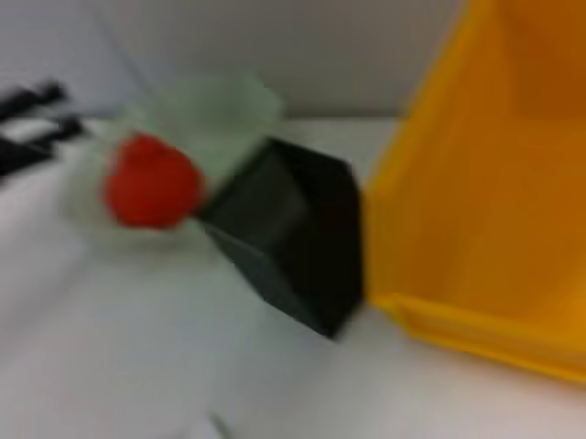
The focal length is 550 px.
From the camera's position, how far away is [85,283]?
51.9 centimetres

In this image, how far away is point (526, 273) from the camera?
0.347 metres

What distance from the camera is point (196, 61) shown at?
562mm

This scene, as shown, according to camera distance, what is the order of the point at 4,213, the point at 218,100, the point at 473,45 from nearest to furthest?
1. the point at 473,45
2. the point at 218,100
3. the point at 4,213

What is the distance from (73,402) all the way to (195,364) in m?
0.104

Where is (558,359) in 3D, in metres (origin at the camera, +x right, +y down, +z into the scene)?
(0.129, 0.069, 0.279)

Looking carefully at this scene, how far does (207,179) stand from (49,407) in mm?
242

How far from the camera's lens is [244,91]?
54.3cm

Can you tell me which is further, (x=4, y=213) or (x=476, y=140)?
(x=4, y=213)

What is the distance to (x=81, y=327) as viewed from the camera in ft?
1.577

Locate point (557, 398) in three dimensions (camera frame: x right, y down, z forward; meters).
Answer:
(0.138, 0.095, 0.299)

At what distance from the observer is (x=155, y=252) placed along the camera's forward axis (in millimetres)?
508

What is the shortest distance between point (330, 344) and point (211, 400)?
0.090m

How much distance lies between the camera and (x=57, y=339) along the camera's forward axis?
48.2 cm

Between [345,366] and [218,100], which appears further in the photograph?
[218,100]

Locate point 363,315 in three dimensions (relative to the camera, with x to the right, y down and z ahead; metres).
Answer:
(0.044, 0.065, 0.379)

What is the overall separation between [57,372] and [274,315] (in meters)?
0.193

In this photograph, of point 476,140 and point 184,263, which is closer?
point 476,140

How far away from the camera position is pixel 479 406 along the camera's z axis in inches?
12.25

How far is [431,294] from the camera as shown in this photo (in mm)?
353

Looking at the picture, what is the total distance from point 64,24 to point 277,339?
1.415 feet

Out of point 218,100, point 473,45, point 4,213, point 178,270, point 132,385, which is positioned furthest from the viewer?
point 4,213

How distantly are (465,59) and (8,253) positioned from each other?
50.8cm
